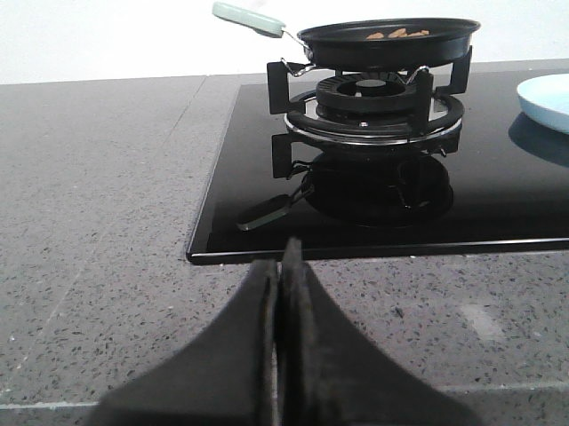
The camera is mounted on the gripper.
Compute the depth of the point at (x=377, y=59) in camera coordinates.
Around 35.2 centimeters.
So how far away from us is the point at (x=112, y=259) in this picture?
Looks like 25.5 centimeters.
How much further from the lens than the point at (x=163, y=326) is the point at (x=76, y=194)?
About 13.1 centimeters.
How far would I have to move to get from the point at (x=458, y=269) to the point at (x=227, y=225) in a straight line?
It comes to 13.7 centimeters.
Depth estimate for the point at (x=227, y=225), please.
Its depth is about 27.7 centimeters.
